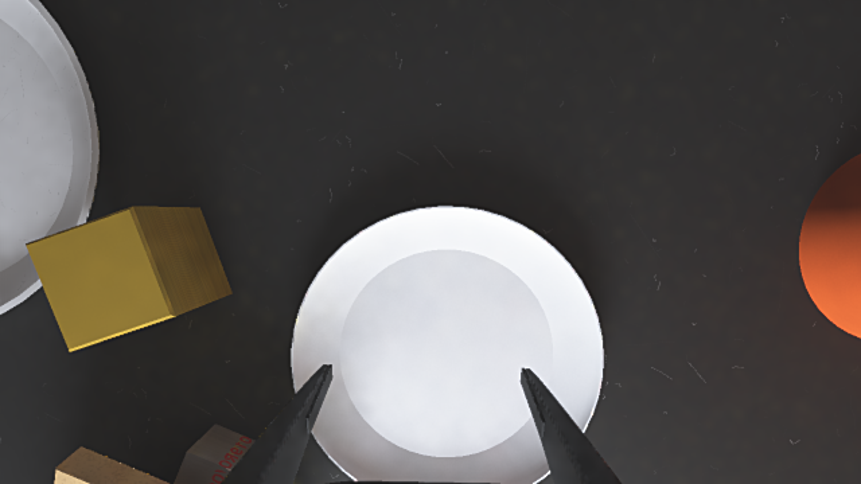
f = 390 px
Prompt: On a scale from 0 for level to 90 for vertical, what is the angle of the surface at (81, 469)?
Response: about 73 degrees

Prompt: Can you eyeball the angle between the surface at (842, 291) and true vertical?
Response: about 5 degrees

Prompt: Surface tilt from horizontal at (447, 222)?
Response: about 26 degrees

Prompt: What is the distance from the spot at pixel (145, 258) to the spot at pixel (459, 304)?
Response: about 6.4in

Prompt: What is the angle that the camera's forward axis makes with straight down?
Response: about 4 degrees

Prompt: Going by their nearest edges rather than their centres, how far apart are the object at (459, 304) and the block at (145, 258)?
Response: about 1.8in

